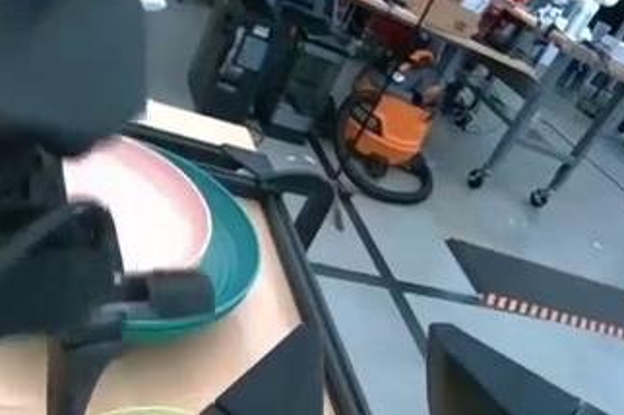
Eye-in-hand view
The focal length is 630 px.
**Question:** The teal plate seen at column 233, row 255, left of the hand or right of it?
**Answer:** left

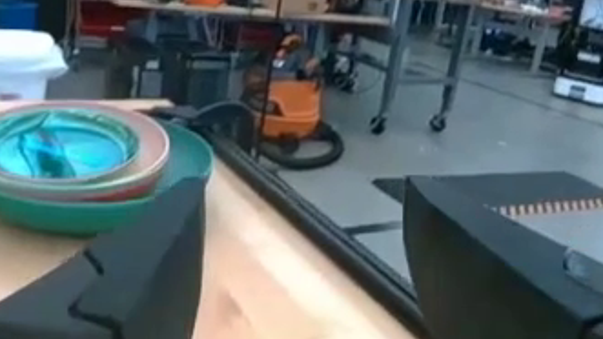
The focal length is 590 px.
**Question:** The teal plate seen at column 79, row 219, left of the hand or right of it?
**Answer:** left

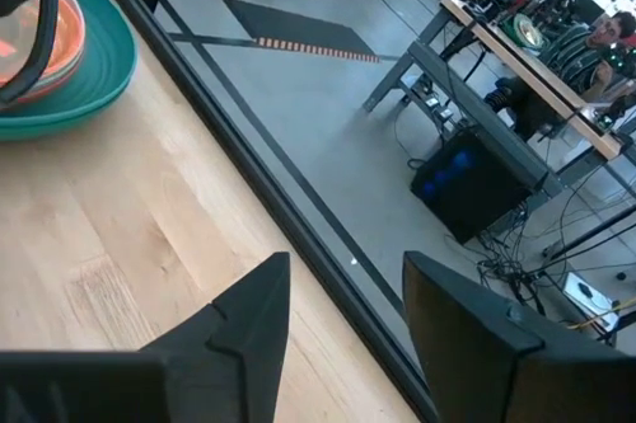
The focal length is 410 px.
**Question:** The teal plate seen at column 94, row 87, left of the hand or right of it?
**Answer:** left

